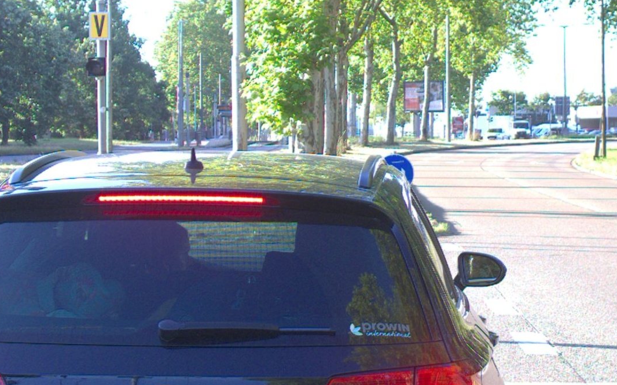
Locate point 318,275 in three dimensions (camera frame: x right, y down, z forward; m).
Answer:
(0.02, 0.20, 4.88)

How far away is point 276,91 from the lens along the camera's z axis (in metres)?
40.8

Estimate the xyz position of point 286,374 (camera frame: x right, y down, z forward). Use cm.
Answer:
(-5, 43, 473)

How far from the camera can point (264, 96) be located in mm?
40885

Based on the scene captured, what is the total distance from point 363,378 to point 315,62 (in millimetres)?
35935

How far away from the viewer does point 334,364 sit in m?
4.86

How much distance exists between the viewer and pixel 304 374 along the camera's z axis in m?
4.79

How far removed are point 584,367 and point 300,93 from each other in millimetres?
28077

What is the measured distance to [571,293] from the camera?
19.3 meters

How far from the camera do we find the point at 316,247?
5.01 metres

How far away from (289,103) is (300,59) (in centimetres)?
106

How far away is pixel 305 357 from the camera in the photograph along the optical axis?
4.81 m

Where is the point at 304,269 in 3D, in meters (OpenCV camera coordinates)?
(-0.01, 0.19, 4.87)

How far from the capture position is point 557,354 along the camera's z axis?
13.8 meters

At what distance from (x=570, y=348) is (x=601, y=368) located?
1.17 metres

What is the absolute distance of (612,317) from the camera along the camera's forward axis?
16.8m
